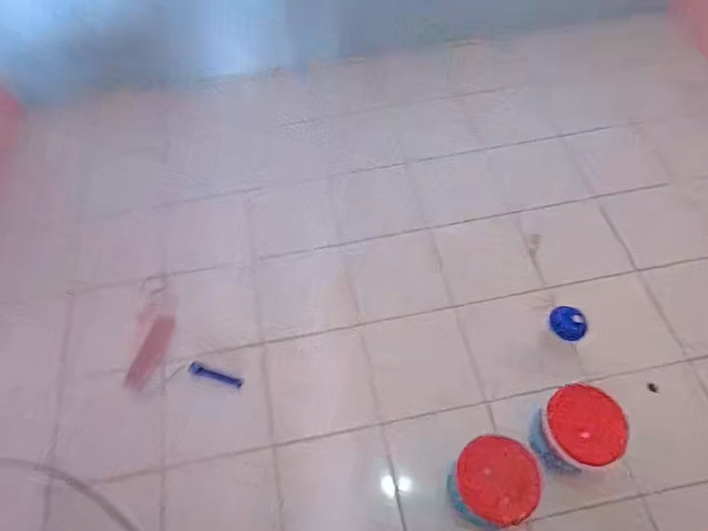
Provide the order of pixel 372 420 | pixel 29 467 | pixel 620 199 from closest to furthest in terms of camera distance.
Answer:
1. pixel 29 467
2. pixel 372 420
3. pixel 620 199

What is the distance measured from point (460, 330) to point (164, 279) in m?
0.986

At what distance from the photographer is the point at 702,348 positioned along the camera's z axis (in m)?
1.512

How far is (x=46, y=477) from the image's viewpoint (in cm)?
133.5

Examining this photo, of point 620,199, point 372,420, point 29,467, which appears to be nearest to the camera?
point 29,467

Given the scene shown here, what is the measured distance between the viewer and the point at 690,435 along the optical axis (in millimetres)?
1460

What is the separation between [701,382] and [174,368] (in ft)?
5.286

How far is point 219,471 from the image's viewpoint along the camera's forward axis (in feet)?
4.995

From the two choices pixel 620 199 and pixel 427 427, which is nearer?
pixel 427 427

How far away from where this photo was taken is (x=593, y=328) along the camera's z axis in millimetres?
1648

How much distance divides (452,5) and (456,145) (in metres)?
0.460

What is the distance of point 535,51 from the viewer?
5.532ft

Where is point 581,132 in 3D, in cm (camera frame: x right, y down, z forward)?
(84.6, -49.3, 185.0)

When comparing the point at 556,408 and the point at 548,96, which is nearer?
the point at 556,408

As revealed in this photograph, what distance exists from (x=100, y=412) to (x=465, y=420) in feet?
3.550

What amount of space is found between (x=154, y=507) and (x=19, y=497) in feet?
1.114

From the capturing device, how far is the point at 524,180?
6.255 ft

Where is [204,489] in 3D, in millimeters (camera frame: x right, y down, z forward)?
(-447, 669, 1493)

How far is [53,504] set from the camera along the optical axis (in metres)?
1.328

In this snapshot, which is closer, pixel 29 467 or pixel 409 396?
pixel 29 467

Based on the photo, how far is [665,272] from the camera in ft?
5.360

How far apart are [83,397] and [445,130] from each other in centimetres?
147.9

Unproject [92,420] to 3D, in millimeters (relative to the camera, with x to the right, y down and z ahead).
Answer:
(-777, 459, 1476)
